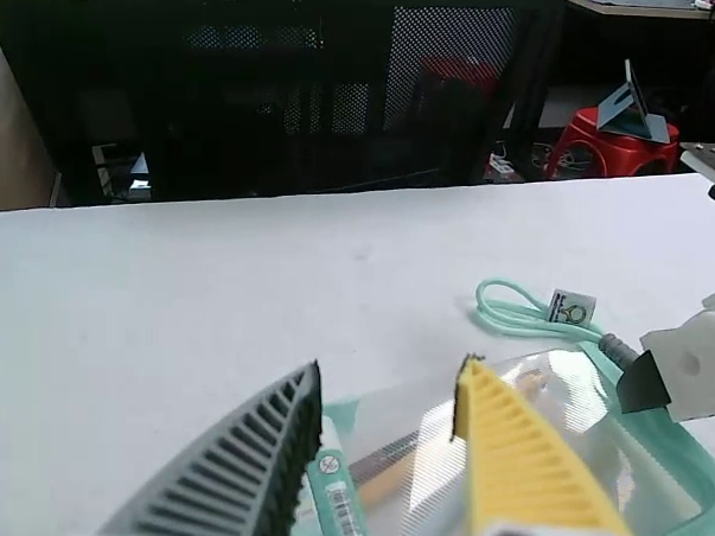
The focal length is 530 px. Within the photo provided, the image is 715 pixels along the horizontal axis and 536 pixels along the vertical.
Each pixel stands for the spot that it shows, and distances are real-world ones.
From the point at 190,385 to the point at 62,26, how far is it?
4.193 feet

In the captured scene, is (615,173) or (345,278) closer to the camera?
(345,278)

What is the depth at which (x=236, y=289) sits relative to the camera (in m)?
0.38

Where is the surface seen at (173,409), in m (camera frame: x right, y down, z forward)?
(-0.102, 0.079, 0.297)

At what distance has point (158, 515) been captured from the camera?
0.269ft

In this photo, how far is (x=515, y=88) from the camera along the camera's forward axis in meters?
0.63

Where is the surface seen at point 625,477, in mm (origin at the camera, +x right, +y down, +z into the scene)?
(139, 108, 278)

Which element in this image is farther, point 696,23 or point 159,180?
point 696,23

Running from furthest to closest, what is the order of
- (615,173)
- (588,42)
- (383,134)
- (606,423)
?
(588,42)
(615,173)
(383,134)
(606,423)

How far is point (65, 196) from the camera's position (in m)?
1.35

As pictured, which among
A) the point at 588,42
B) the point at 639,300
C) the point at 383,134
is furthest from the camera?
the point at 588,42

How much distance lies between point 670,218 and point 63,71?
137.2 centimetres

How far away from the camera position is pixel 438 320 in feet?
1.21

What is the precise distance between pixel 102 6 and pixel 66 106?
3.443 ft

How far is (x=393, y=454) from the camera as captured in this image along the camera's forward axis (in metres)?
0.28

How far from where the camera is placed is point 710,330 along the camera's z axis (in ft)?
0.72

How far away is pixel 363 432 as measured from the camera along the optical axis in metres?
0.29

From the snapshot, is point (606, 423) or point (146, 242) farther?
point (146, 242)

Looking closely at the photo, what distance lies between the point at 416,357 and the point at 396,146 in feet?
1.23

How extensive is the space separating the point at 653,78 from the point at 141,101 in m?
2.07

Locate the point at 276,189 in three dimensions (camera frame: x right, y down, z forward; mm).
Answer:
(-100, -97, 662)

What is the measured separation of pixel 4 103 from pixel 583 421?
1.24 metres

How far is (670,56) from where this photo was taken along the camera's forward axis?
197.4cm
